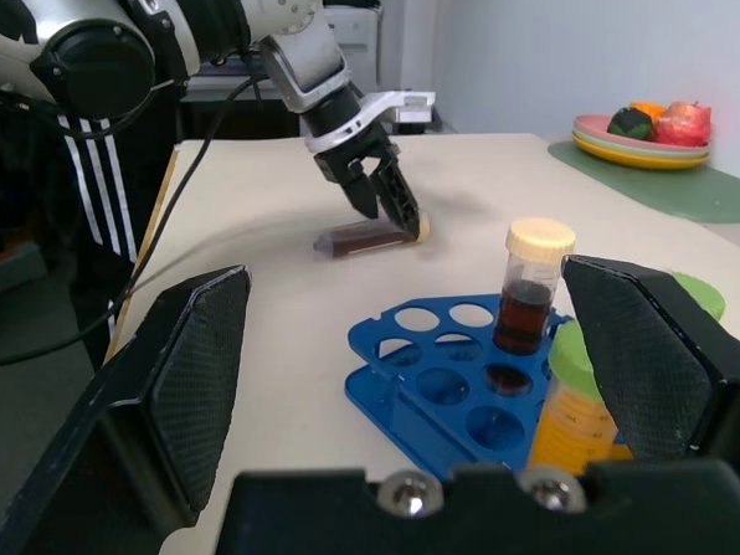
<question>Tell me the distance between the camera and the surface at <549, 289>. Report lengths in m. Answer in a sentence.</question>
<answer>The camera's distance to the surface at <549, 289> comes out to 0.257 m.</answer>
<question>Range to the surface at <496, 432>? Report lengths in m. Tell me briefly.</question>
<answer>The surface at <496, 432> sits 0.240 m from the camera.</answer>
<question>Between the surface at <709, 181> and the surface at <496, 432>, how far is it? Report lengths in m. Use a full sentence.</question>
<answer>The segment joining the surface at <496, 432> and the surface at <709, 181> has a length of 0.640 m.</answer>
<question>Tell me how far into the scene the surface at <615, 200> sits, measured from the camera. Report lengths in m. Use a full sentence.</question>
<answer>The surface at <615, 200> lies at roughly 0.612 m from the camera.</answer>
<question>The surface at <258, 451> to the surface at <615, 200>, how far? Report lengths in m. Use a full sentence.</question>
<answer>The surface at <615, 200> lies at a distance from the surface at <258, 451> of about 0.538 m.</answer>
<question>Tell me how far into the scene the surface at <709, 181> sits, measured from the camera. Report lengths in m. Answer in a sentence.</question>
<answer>The camera's distance to the surface at <709, 181> comes out to 0.681 m.</answer>
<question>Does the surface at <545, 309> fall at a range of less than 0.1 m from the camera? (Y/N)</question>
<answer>N</answer>
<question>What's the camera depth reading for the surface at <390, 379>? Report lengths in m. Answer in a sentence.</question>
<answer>The camera's distance to the surface at <390, 379> comes out to 0.258 m.</answer>
